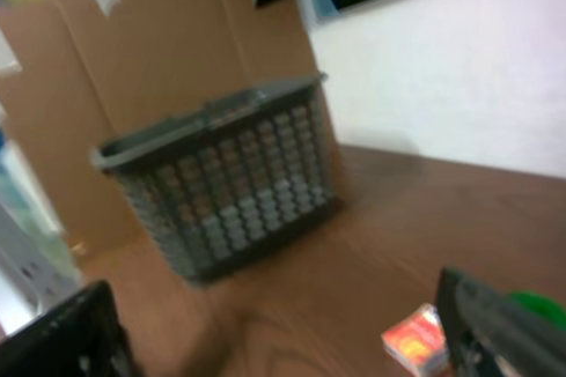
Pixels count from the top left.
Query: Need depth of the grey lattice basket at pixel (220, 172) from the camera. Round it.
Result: 61 cm.
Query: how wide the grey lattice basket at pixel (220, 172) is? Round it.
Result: 35 cm.
